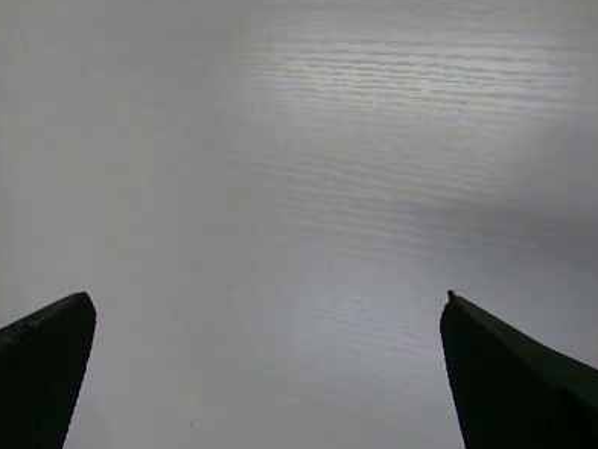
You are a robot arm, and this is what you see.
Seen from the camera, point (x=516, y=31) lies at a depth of 218 millimetres.
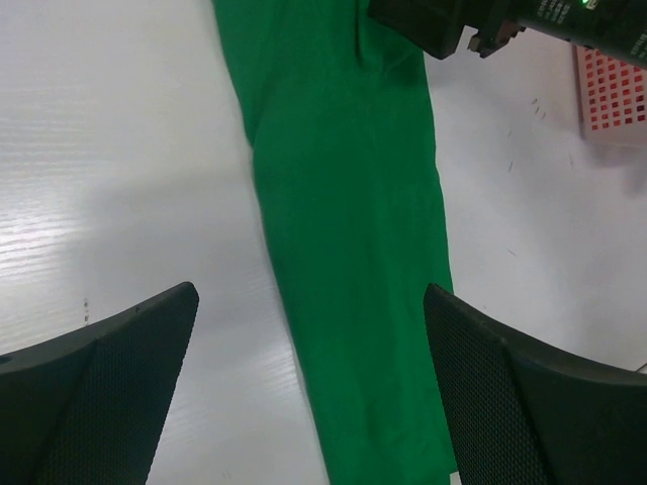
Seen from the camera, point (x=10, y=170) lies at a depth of 228 millimetres.
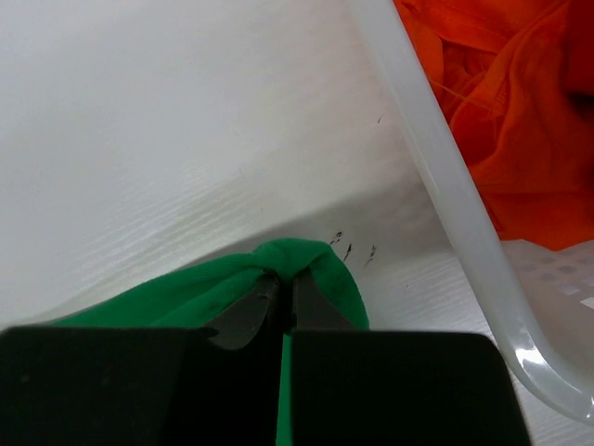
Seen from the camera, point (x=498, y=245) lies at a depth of 111 millimetres.
